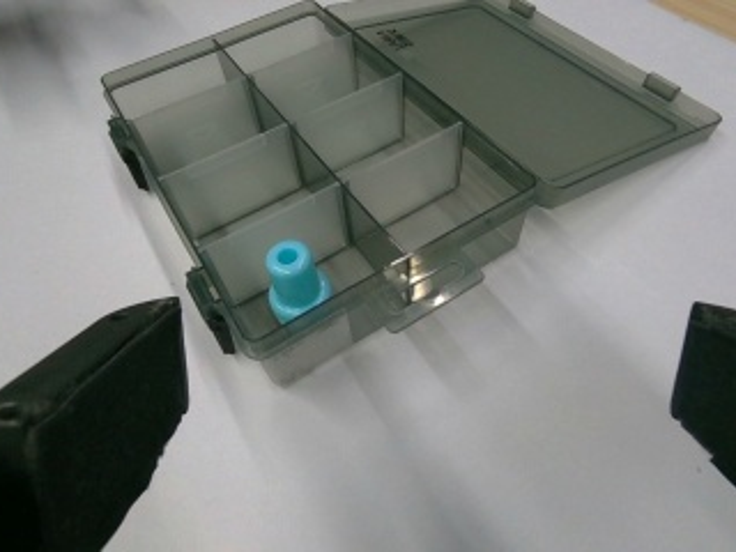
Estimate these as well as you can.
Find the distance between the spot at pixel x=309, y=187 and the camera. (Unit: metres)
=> 0.253 metres.
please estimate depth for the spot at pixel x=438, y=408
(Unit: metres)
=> 0.190 metres.
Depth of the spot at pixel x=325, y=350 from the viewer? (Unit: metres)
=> 0.196 metres.
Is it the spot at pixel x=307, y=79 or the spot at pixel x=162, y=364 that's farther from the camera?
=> The spot at pixel x=307, y=79.
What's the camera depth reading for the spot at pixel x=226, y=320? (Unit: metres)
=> 0.182 metres.
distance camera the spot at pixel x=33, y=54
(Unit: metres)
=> 0.366 metres.
